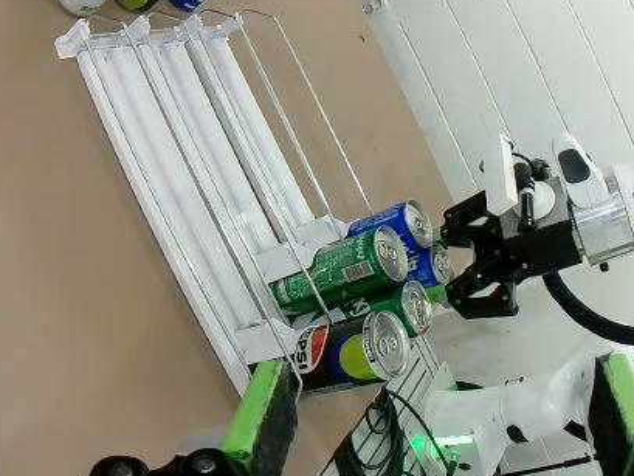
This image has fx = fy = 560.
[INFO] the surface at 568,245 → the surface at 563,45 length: 135.5 cm
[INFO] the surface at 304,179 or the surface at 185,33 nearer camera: the surface at 185,33
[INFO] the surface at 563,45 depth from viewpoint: 156.2 cm
